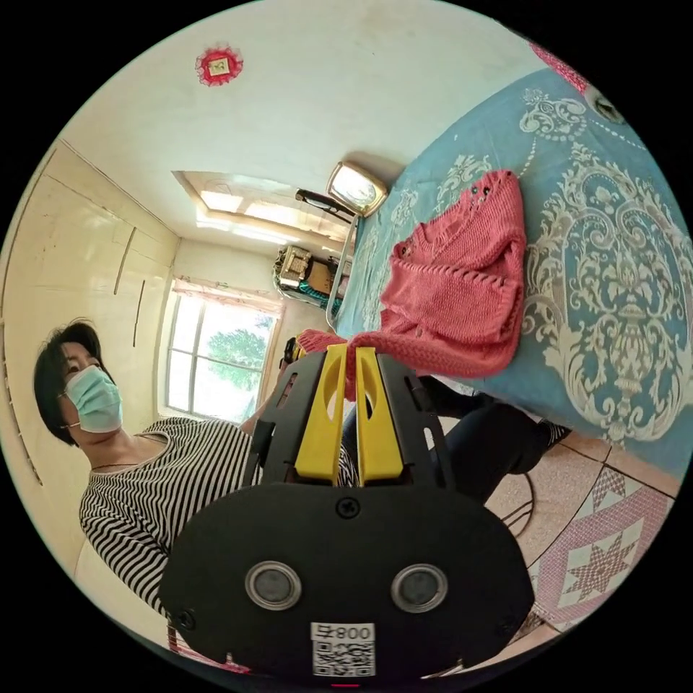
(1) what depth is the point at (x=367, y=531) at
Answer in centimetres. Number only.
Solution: 3.9
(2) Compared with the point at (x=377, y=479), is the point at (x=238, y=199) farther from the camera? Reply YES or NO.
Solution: YES.
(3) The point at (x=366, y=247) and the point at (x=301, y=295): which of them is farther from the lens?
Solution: point at (x=301, y=295)
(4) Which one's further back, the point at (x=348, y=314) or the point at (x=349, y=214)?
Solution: point at (x=349, y=214)
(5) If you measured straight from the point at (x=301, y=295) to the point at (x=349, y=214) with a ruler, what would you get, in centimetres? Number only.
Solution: 151.7
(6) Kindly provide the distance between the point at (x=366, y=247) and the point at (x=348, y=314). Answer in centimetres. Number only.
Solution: 41.4
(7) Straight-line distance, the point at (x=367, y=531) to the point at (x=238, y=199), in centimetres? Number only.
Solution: 233.1
